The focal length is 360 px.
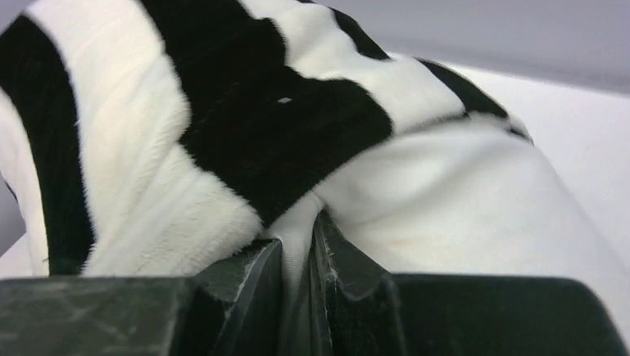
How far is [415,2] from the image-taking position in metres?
0.496

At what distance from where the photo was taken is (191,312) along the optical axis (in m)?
0.035

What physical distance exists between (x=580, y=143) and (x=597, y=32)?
4.94 inches

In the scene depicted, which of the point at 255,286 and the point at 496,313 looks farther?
the point at 255,286

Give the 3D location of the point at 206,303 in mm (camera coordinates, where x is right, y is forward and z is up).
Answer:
(-12, 40, -14)

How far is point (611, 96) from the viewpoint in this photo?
0.423 meters

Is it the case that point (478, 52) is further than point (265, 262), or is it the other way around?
point (478, 52)

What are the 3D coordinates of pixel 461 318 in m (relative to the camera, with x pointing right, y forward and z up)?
(0.013, 0.032, -0.013)

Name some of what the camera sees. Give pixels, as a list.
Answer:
- fuzzy pillowcase (228,109)

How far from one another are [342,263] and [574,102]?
1.541 ft

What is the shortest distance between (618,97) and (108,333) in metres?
0.548

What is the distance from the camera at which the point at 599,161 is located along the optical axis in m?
0.384

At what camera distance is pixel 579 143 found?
1.310 feet

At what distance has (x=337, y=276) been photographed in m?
0.079

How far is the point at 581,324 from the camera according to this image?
32mm

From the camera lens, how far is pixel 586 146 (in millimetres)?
396

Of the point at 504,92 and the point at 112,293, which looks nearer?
the point at 112,293
